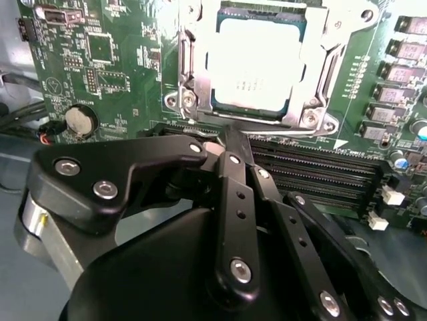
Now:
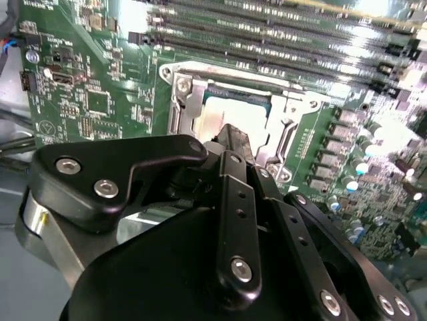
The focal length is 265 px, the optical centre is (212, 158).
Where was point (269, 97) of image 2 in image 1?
[303, 12]
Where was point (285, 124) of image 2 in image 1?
[327, 50]
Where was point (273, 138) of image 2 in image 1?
[310, 71]
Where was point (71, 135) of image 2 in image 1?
[78, 92]
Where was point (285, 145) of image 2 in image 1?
[327, 80]
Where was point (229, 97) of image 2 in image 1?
[249, 18]
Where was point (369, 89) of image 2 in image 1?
out of view
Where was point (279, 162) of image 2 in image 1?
[320, 105]
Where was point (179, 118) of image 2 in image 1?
[190, 55]
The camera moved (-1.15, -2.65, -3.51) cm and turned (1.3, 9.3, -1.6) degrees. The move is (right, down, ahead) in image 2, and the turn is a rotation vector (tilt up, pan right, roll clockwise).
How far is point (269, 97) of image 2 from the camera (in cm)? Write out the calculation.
Same point in image 1: (303, 12)
Lens distortion: small
Without the rotation = (303, 12) rotated by (-1.3, -9.3, 1.6) degrees = (260, 27)
Shift in y = 27 - 97 = -70 px
Pixels from centre = 27 - 158 = -131 px
Depth = (focal length * move down - pixels from centre * move ahead) / shift = (265 * (-2.65) - (-131) * (-3.51)) / (-70) = (-702.25 - 459.81) / (-70) = -1162.06 / (-70) = 16.6 cm
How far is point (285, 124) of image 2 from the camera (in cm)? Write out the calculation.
Same point in image 1: (327, 50)
Lens distortion: small
Without the rotation = (327, 50) rotated by (-1.3, -9.3, 1.6) degrees = (281, 65)
Shift in y = 65 - 124 = -59 px
Pixels from centre = 65 - 158 = -93 px
Depth = (focal length * move down - pixels from centre * move ahead) / shift = (265 * (-2.65) - (-93) * (-3.51)) / (-59) = (-702.25 - 326.43) / (-59) = -1028.68 / (-59) = 17.4 cm
